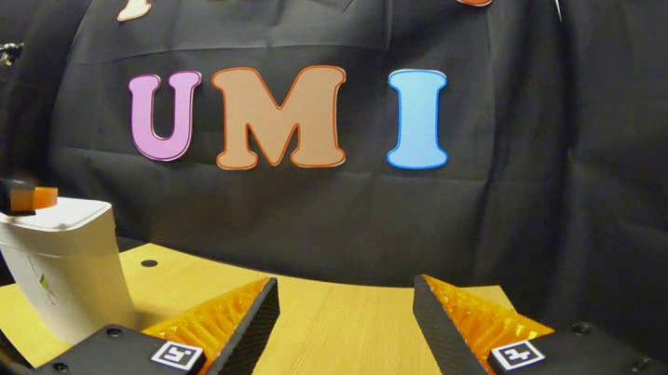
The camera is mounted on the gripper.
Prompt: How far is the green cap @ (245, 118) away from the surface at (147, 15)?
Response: No green cap in this image.

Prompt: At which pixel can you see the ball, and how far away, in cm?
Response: Ball not visible.

Prompt: Distance of the surface at (103, 77) relative to the surface at (98, 129)?
Response: 22.3 cm.

Prompt: Check whether the camera can see a bare wooden table. Return a boolean.
Response: True

